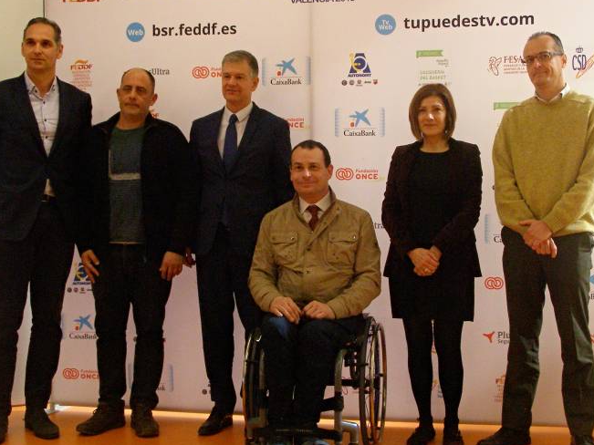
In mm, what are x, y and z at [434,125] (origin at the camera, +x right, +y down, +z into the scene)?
(602, -424, 3207)

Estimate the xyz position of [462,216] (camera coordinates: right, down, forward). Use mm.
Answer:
(701, -25, 3124)

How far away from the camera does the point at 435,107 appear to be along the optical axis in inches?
126

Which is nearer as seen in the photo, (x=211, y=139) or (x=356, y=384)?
(x=356, y=384)

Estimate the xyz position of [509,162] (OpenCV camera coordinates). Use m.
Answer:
(0.93, -0.26, 3.23)

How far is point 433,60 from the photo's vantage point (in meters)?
3.71

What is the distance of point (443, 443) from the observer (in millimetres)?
3281

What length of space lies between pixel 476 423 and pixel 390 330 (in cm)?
63

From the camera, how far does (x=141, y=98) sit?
3.43 meters

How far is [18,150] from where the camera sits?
3.33 m

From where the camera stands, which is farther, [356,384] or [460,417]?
[460,417]

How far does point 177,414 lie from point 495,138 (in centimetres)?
222

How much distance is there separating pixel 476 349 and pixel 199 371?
1.45 meters

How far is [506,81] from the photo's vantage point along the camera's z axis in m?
3.66

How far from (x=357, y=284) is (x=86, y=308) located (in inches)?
66.5

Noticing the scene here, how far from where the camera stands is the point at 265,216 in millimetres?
3270

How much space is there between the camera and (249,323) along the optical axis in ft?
11.2

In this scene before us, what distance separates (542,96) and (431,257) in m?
0.86

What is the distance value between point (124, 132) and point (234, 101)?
538 millimetres

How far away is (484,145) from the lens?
369 centimetres
